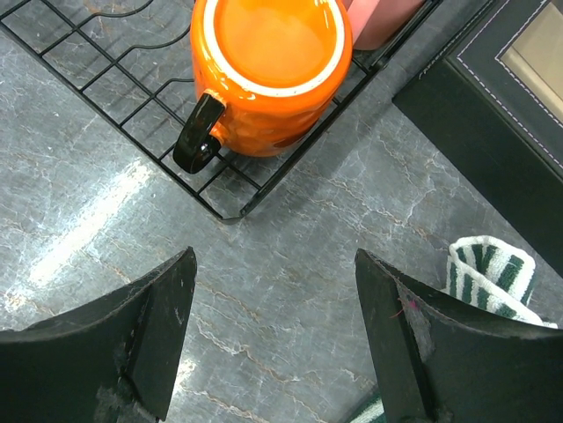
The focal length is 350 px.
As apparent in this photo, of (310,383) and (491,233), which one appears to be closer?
(310,383)

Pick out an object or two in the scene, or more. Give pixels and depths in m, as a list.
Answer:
- orange mug (273,61): 0.169 m

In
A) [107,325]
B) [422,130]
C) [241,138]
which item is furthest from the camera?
[422,130]

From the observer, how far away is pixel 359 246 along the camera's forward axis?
0.279 m

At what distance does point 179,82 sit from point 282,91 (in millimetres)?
139

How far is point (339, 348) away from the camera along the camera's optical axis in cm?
27.0

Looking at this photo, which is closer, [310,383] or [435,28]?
[310,383]

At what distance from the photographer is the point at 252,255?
267 mm

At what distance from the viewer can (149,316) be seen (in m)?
0.097

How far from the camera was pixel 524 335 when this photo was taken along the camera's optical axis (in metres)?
0.060

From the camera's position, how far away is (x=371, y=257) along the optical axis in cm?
13.3

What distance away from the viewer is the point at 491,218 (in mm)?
298

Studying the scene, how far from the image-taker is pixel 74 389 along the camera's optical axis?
0.202 feet

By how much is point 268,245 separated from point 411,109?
16.1 cm

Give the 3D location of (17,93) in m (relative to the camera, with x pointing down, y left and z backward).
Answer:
(-0.088, 0.195, -0.252)

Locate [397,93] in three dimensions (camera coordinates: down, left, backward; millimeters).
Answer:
(-100, -99, -289)

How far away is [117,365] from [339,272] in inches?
8.49

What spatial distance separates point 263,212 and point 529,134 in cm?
18.9
